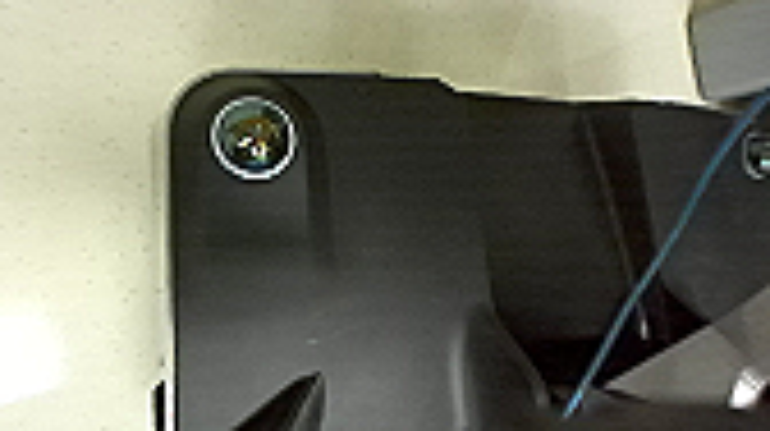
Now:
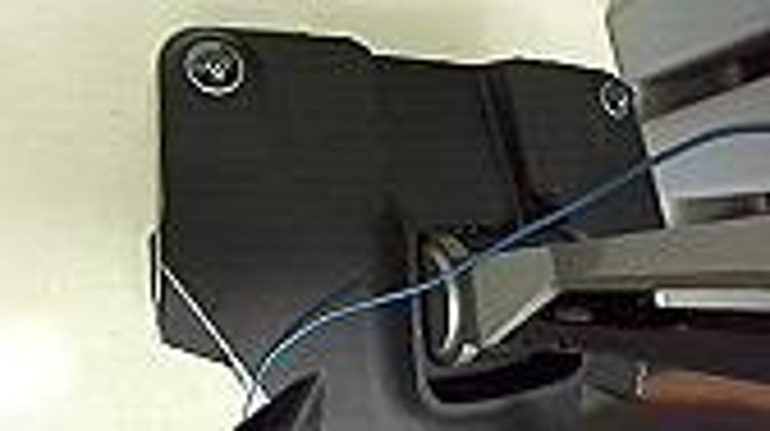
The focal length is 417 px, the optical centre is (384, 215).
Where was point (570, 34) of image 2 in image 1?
[647, 41]
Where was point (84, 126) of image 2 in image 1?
[67, 164]
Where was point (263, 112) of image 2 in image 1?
[322, 199]
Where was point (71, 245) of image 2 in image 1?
[50, 321]
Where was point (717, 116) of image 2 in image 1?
out of view
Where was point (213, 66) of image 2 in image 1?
[253, 141]
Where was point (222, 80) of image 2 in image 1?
[264, 157]
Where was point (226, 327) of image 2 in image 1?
out of view
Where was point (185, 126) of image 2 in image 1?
[209, 228]
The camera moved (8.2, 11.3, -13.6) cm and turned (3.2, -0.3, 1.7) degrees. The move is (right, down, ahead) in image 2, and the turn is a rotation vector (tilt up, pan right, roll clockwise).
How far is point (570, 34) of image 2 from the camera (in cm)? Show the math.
Same point in image 1: (647, 41)
Lens distortion: small
Corrected for the turn = (647, 41) rotated by (-3.2, 0.3, -1.7) degrees = (639, 60)
Shift in x = 639 − 570 = 69 px
Pixels from centre = 639 − 384 = 255 px
Depth = (focal length × move right − pixels from centre × move ahead) / shift = (417 × 8.2 − 255 × (-13.6)) / 69 = (3419.4 − (-3468)) / 69 = 6887.4 / 69 = 99.8 cm
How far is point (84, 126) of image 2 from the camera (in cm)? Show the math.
Same point in image 1: (67, 164)
Lens distortion: small
Corrected for the turn = (67, 164) rotated by (-3.2, 0.3, -1.7) degrees = (71, 197)
Shift in y = 197 − 126 = 71 px
Pixels from centre = 197 − 215 = -18 px
Depth = (focal length × move down − pixels from centre × move ahead) / shift = (417 × 11.3 − (-18) × (-13.6)) / 71 = (4712.1 − 244.8) / 71 = 4467.3 / 71 = 62.9 cm
